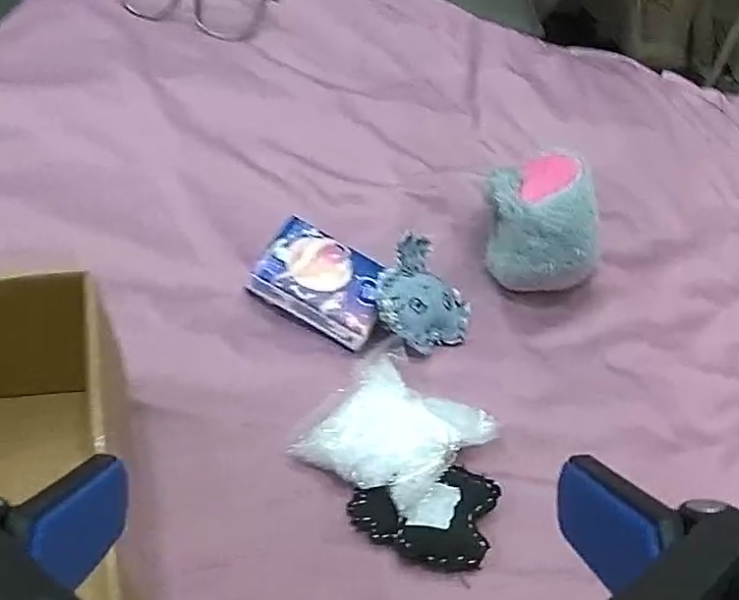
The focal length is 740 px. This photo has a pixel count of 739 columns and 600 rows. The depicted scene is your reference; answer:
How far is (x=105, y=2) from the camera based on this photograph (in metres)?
0.551

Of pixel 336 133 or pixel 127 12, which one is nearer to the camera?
pixel 336 133

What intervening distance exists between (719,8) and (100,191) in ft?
2.952

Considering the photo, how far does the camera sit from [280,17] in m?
0.572

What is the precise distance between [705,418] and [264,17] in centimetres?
45.0

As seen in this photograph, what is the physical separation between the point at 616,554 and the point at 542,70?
0.547 m

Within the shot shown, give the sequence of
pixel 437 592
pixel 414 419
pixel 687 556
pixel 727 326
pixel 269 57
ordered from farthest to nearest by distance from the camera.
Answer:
pixel 269 57 → pixel 727 326 → pixel 414 419 → pixel 437 592 → pixel 687 556

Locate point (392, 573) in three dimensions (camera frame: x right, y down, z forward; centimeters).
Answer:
(1.1, 12.7, 32.2)

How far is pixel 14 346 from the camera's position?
0.998 ft

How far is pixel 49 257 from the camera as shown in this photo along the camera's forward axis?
0.397 meters

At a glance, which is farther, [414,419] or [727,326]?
[727,326]

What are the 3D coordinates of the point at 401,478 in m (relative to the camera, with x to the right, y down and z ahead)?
(0.015, 0.081, 0.325)

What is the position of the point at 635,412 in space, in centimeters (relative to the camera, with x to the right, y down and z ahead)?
(15.0, 6.4, 39.2)

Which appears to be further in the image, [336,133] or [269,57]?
[269,57]

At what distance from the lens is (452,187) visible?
48.5cm

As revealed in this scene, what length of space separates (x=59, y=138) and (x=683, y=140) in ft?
1.587

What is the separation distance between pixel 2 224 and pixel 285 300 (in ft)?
0.599

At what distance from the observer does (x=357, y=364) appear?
39.2 cm

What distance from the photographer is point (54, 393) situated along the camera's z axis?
34.0cm

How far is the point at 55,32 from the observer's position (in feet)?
1.692

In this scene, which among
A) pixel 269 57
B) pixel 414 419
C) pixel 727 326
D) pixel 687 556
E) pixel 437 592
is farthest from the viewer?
pixel 269 57

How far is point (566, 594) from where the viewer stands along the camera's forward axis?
1.052 ft

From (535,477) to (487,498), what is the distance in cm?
3.3
